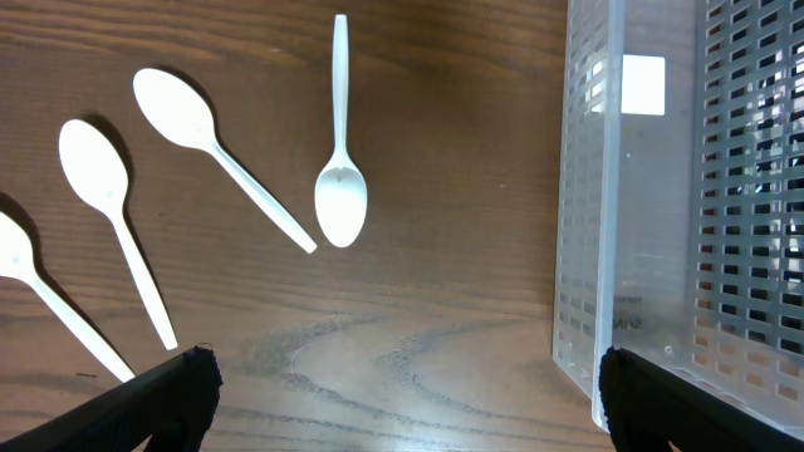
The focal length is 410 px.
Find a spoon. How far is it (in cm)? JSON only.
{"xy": [177, 112], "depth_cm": 28.7}
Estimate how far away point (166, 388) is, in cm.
7.7
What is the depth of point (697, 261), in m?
0.30
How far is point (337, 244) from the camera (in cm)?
29.6
